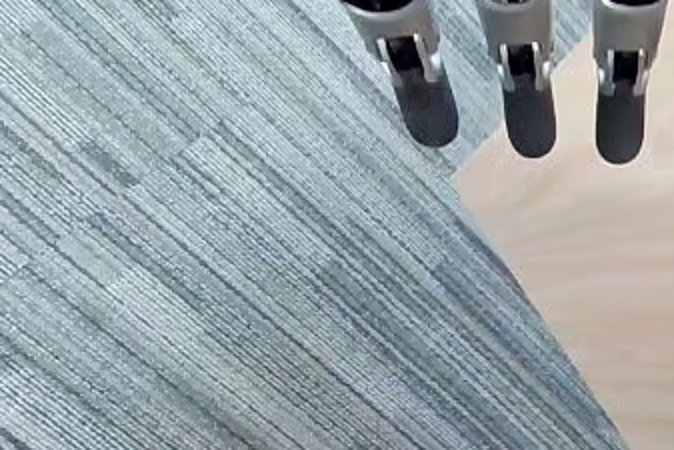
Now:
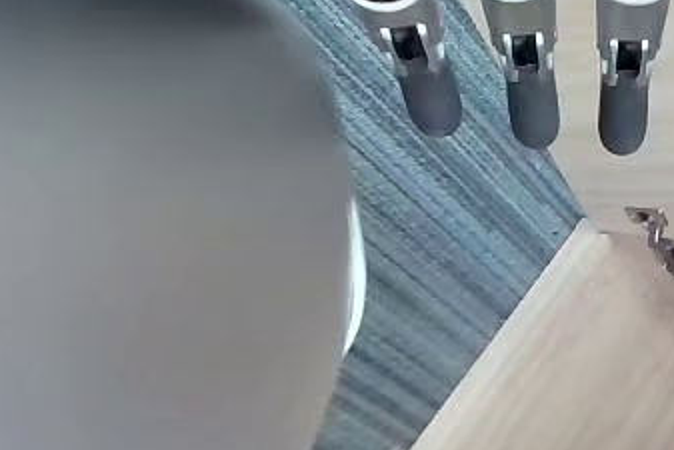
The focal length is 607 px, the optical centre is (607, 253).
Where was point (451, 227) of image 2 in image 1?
out of view
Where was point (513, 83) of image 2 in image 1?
on the gripper
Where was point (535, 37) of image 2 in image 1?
on the gripper
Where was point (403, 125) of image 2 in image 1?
[465, 415]
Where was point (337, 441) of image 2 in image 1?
out of view
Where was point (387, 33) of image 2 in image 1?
on the gripper
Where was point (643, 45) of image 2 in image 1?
on the gripper
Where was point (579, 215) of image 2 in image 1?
out of view
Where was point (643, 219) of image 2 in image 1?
out of view
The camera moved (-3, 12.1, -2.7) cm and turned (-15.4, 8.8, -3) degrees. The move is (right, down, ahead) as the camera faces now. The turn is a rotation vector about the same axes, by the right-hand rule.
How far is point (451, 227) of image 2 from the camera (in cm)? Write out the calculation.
Same point in image 1: out of view, so can't triangulate
Depth ≈ 67.5 cm
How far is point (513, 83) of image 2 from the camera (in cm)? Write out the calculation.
Same point in image 1: it moves with the camera, so can't triangulate
Depth ≈ 16.1 cm
